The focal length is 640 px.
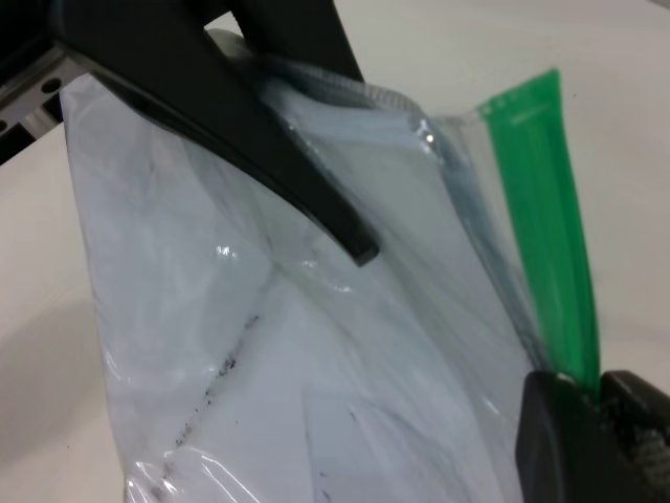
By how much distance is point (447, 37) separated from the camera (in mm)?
425

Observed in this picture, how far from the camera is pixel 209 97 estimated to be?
0.126 m

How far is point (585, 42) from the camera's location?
374 mm

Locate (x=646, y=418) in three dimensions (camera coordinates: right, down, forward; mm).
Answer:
(50, 26, 102)

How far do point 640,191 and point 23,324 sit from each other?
389mm

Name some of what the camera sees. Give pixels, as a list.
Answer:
- green zipper [550, 220]
- bag [315, 357]

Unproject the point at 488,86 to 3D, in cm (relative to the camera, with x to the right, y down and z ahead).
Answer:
(9.6, -10.3, 38.6)

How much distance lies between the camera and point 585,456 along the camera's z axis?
93 mm

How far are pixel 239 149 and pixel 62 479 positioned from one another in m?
0.295

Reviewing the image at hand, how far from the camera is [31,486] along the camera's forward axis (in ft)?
1.183

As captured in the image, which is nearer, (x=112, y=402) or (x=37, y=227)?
(x=112, y=402)

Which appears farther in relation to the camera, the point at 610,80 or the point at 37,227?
the point at 37,227

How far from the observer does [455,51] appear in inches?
16.33

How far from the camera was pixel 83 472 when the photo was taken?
0.351m

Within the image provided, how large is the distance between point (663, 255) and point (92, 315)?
1.085 ft

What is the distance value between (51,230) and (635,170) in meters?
0.399

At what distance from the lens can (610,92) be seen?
0.348 metres
